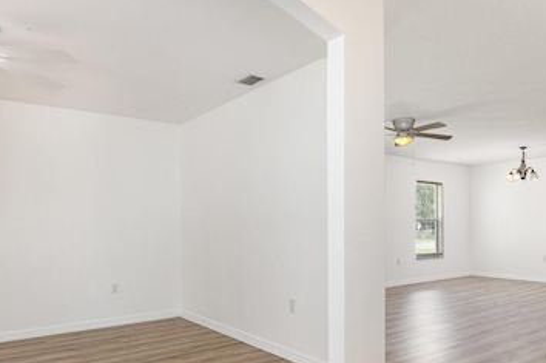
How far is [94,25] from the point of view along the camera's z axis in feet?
10.4

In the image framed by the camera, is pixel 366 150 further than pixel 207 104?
No

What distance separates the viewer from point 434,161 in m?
8.95

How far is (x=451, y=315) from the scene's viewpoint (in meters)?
5.24

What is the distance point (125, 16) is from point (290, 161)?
1.68 meters

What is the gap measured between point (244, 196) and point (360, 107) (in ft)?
8.02

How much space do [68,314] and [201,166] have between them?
232cm

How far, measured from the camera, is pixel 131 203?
5.68 m

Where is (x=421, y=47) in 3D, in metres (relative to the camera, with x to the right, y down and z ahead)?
(1.20, -1.05, 3.32)

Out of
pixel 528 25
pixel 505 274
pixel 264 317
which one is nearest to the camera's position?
pixel 528 25

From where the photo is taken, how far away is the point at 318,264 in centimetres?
355

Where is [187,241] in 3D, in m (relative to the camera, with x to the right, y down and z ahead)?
(-1.09, 0.82, 5.72)

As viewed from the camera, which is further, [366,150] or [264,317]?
[264,317]

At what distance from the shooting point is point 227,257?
4.82 m

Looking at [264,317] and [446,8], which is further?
[264,317]

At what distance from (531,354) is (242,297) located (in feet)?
9.68

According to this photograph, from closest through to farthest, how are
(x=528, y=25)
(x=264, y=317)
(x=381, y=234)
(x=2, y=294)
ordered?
(x=381, y=234), (x=528, y=25), (x=264, y=317), (x=2, y=294)

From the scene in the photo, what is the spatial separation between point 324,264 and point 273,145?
4.32ft

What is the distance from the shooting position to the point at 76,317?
521 centimetres

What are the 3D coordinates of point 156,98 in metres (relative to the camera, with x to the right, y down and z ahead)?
(-1.20, -0.86, 4.85)

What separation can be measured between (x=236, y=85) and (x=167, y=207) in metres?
2.27

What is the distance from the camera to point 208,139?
531 cm

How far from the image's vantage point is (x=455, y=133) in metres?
6.28
